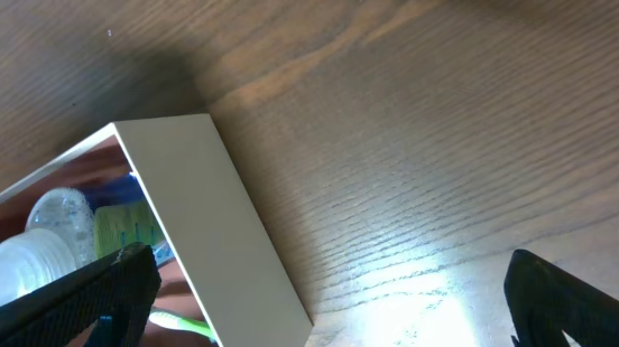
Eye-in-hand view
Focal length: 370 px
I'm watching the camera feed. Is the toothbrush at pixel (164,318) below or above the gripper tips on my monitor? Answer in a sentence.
In the picture, the toothbrush at pixel (164,318) is below the gripper tips.
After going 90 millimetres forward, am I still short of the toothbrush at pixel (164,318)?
yep
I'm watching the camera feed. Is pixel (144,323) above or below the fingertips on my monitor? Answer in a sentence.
Pixel (144,323) appears below the fingertips in the camera image.
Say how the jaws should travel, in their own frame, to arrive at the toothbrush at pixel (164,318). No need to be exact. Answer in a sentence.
In the gripper's frame, the offset from the fingertips to the toothbrush at pixel (164,318) is 14 centimetres to the left, 19 centimetres down and 15 centimetres forward.
